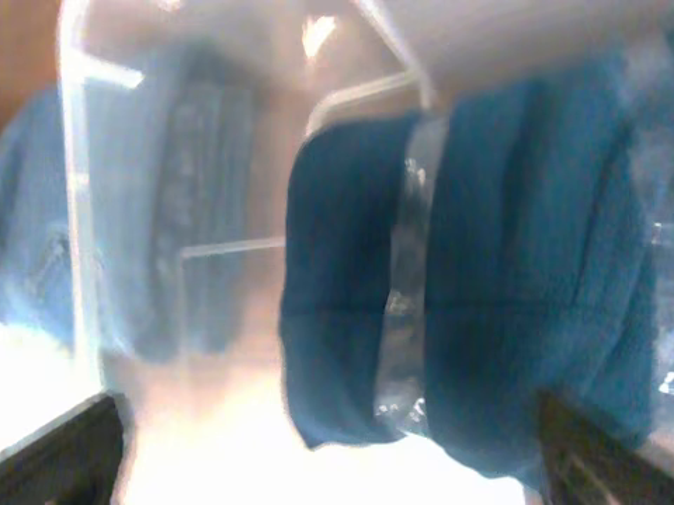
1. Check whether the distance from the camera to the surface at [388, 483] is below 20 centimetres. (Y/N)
N.
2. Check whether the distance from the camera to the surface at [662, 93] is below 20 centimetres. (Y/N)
Y.
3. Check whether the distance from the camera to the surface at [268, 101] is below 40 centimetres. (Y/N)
Y.
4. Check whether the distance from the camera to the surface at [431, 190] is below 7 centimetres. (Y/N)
N.
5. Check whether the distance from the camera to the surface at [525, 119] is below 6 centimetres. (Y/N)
N.
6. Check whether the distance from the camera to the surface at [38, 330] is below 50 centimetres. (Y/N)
Y.
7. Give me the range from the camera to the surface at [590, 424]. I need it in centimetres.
7.6 centimetres.
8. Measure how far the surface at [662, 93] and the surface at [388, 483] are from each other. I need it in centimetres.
21.5 centimetres.
